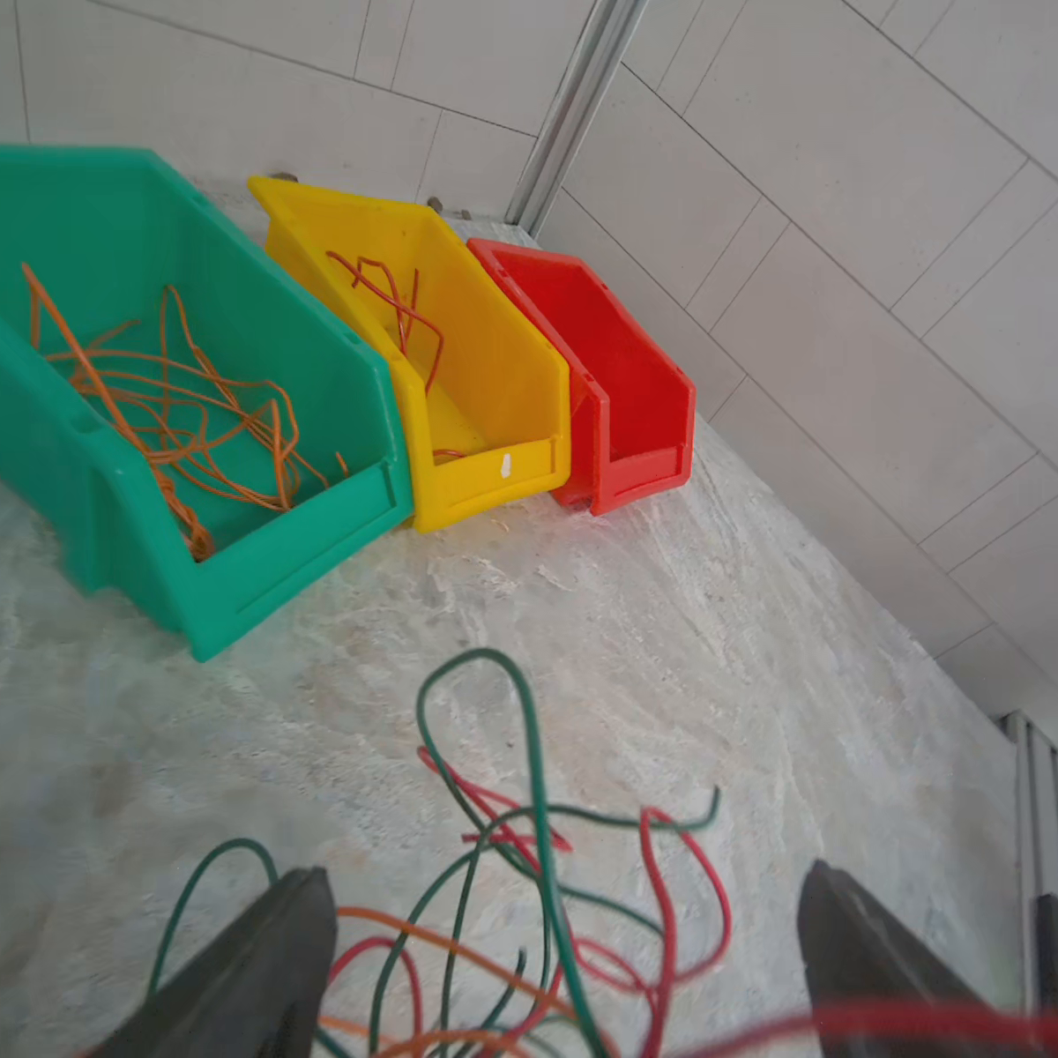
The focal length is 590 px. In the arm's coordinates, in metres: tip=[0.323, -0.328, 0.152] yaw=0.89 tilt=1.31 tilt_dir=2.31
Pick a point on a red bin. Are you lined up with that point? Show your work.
Red bin: at (626, 478)
Where the gripper would land, going straight down: (347, 1041)
Error right in the image ≈ 0.094 m
Error up in the image ≈ 0.270 m
Image right, in the arm's axes = (cos(yaw), sin(yaw)) = (cos(0.89), sin(0.89)) = (0.629, 0.777)
Image up, in the arm's axes = (-sin(yaw), cos(yaw)) = (-0.777, 0.629)
Move = error right * image right + error up * image up = 0.094 * (0.629, 0.777) + 0.270 * (-0.777, 0.629) = (-0.151, 0.243) m
New position = tip + move = (0.323, -0.328) + (-0.151, 0.243) = (0.172, -0.085) m
Distance to move = sqrt((-0.151)^2 + 0.243^2) = 0.286 m
Lined up (within 0.02 m)? 0.286 >= 0.02, so no
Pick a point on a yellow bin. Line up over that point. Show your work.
Yellow bin: at (489, 487)
Where the gripper would land, going straight down: (347, 1041)
Error right in the image ≈ 0.007 m
Error up in the image ≈ 0.214 m
Image right, in the arm's axes = (cos(yaw), sin(yaw)) = (cos(0.89), sin(0.89)) = (0.629, 0.777)
Image up, in the arm's axes = (-sin(yaw), cos(yaw)) = (-0.777, 0.629)
Move = error right * image right + error up * image up = 0.007 * (0.629, 0.777) + 0.214 * (-0.777, 0.629) = (-0.162, 0.140) m
New position = tip + move = (0.323, -0.328) + (-0.162, 0.140) = (0.161, -0.188) m
Distance to move = sqrt((-0.162)^2 + 0.140^2) = 0.214 m
Already lined up (within 0.02 m)? 0.214 >= 0.02, so no
